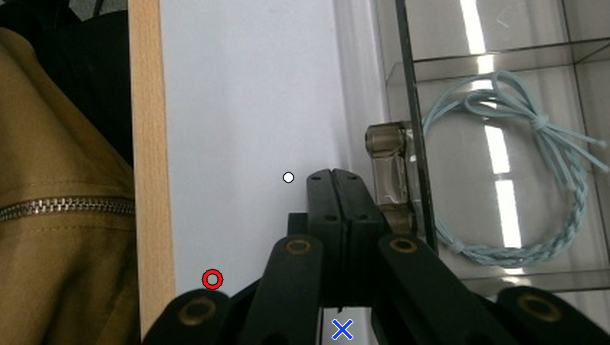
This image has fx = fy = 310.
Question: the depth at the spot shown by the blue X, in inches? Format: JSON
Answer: {"result_in": 4.2}

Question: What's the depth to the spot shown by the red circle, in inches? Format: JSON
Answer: {"result_in": 4.4}

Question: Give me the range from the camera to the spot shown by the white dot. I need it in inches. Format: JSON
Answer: {"result_in": 4.5}

